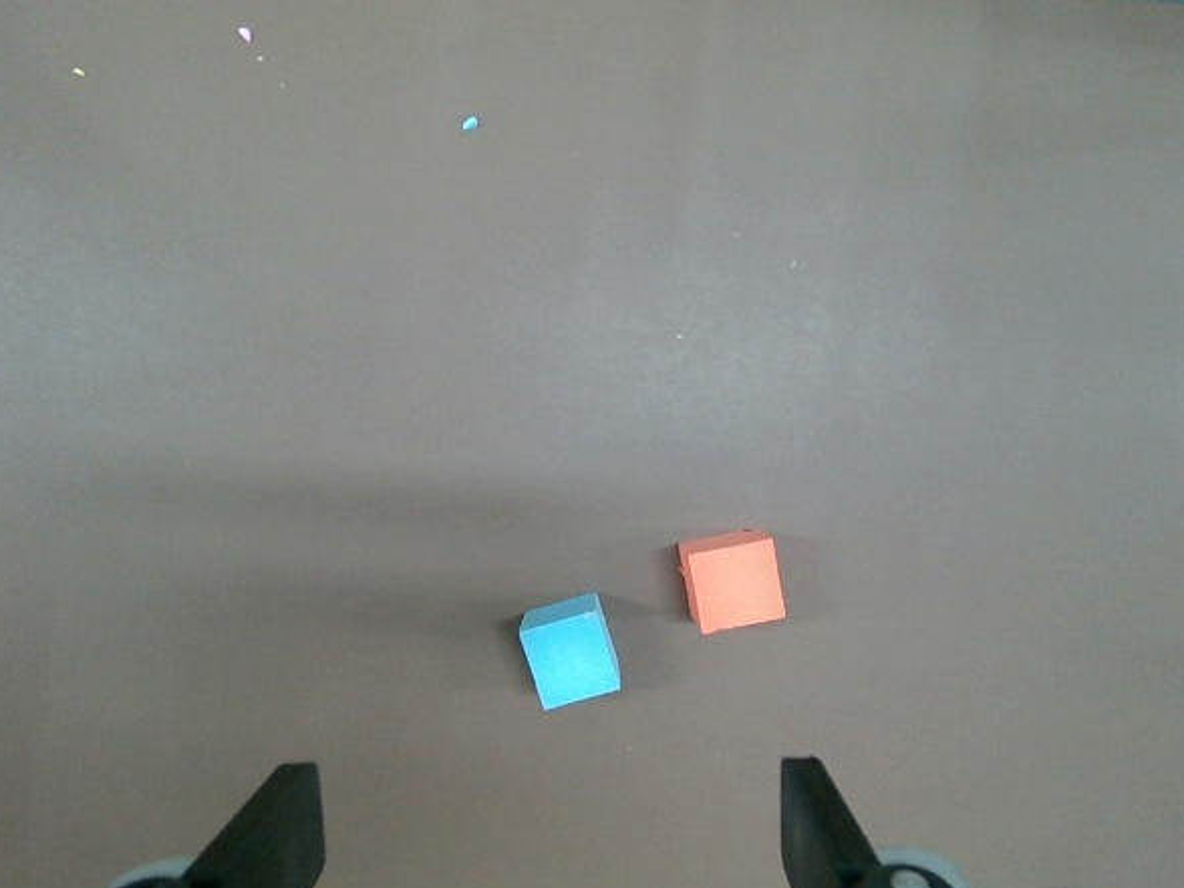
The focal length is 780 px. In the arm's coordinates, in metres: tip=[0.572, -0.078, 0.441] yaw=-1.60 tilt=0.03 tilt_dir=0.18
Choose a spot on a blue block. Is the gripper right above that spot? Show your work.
Blue block: at (570, 653)
Going straight down, the gripper lands at: (589, 516)
Error right in the picture ≈ -0.014 m
Error up in the picture ≈ -0.091 m
Picture right, in the arm's axes = (cos(yaw), sin(yaw)) = (cos(-1.60), sin(-1.60)) = (-0.029, -1.000)
Picture up, in the arm's axes = (-sin(yaw), cos(yaw)) = (1.000, -0.029)
Move = error right × picture right + error up × picture up = -0.014 × (-0.029, -1.000) + (-0.091) × (1.000, -0.029) = (-0.091, 0.017) m
Goal = tip + move = (0.572, -0.078) + (-0.091, 0.017) = (0.481, -0.061) m
Distance to move = √((-0.091)² + 0.017²) = 0.093 m
Lined up (within 0.02 m)? 0.093 ≥ 0.02, so no
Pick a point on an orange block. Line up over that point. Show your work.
Orange block: at (731, 578)
Going straight down, the gripper lands at: (589, 516)
Error right in the picture ≈ 0.101 m
Error up in the picture ≈ -0.039 m
Picture right, in the arm's axes = (cos(yaw), sin(yaw)) = (cos(-1.60), sin(-1.60)) = (-0.029, -1.000)
Picture up, in the arm's axes = (-sin(yaw), cos(yaw)) = (1.000, -0.029)
Move = error right × picture right + error up × picture up = 0.101 × (-0.029, -1.000) + (-0.039) × (1.000, -0.029) = (-0.042, -0.100) m
Goal = tip + move = (0.572, -0.078) + (-0.042, -0.100) = (0.530, -0.178) m
Distance to move = √((-0.042)² + (-0.100)²) = 0.108 m
Lined up to begin with (within 0.02 m)? 0.108 ≥ 0.02, so no
